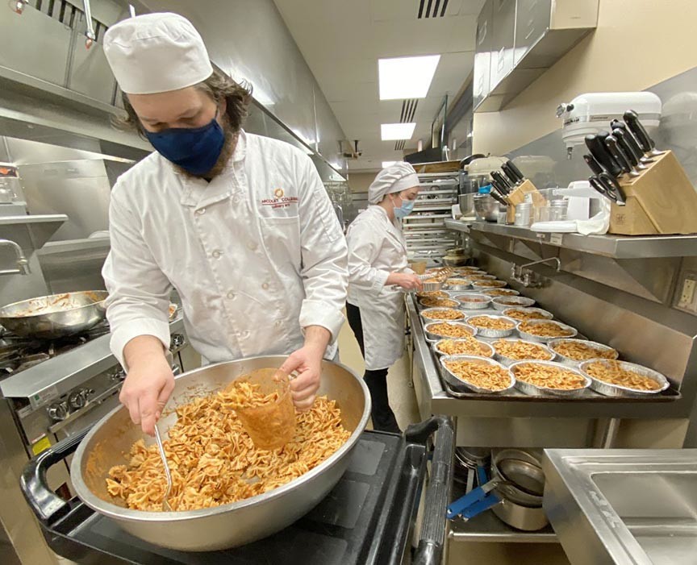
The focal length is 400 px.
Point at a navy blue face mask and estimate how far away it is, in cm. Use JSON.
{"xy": [190, 146], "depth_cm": 78.3}
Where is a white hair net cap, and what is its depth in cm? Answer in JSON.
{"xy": [156, 54], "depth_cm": 71.5}
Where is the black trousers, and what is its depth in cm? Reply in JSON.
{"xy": [373, 380], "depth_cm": 200.9}
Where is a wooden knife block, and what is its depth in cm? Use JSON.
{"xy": [521, 198], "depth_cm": 156.5}
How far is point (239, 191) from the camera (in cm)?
88.5
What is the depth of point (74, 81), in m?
1.412
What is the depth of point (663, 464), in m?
0.787
